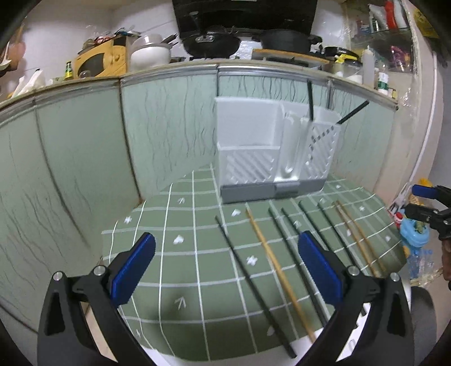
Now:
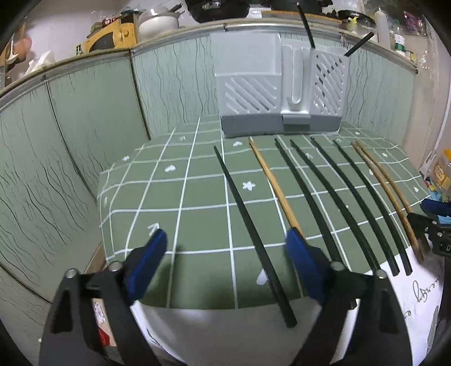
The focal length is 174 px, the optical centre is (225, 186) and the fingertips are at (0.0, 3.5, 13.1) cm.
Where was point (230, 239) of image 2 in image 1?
[244, 307]
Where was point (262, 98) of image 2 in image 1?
[259, 170]
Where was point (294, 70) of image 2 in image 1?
[291, 142]
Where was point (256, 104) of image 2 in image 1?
[253, 176]
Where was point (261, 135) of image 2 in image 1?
[254, 201]
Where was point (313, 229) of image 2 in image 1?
[303, 292]
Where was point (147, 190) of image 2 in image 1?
[162, 264]
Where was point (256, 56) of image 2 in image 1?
[258, 128]
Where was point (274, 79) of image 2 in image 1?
[272, 153]
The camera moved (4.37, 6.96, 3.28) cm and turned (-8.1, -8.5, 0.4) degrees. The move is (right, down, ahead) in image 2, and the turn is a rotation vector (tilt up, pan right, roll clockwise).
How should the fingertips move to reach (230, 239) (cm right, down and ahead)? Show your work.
Match in image 1: (244, 307)
Lens distortion: too large to triangulate
Depth by eye ≈ 14.3 cm
Right of the camera = (x − centre x) × depth ÷ focal length = (230 − 225) × 14.3 ÷ 174 = 0.4 cm
Down from the camera = (y − centre y) × depth ÷ focal length = (239 − 186) × 14.3 ÷ 174 = 4.4 cm
Offset = (right, down, depth) − fingertips = (0.4, 4.4, 14.3) − (0.0, 3.5, 13.1) = (0.4, 0.9, 1.2) cm
Would closing now pinch that exact spot? maybe
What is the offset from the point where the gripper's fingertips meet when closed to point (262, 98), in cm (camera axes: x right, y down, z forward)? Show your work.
Match in image 1: (259, 170)
Lens distortion: too large to triangulate
Depth by eye ≈ 24.7 cm
Right of the camera ≈ 5.8 cm
Down from the camera ≈ -14.1 cm
Offset = (right, down, depth) − fingertips = (5.8, -14.1, 24.7) − (0.0, 3.5, 13.1) = (5.8, -17.6, 11.6) cm
Would closing now pinch that exact spot? no
